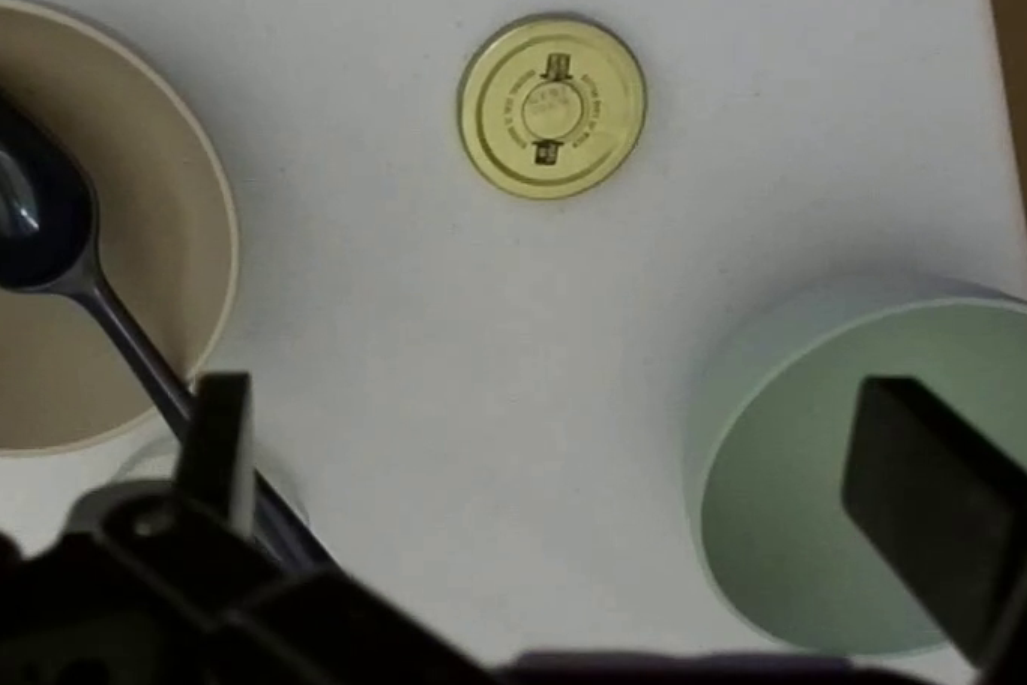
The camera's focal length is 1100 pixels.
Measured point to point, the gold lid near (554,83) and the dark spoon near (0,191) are 19cm apart.
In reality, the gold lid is 7cm wide.
